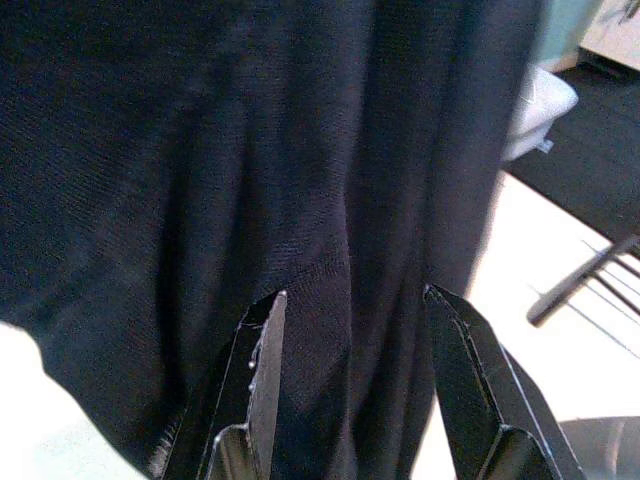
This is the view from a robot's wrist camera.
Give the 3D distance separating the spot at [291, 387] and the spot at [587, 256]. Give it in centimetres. Around 114.9 centimeters.
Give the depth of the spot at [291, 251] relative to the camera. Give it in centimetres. Around 10.2 centimeters.
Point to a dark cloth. [330, 201]
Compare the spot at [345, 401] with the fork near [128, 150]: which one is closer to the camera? I can't answer that: there isn't a fork in the photo.
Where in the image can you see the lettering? I don't see the lettering anywhere in the frame.
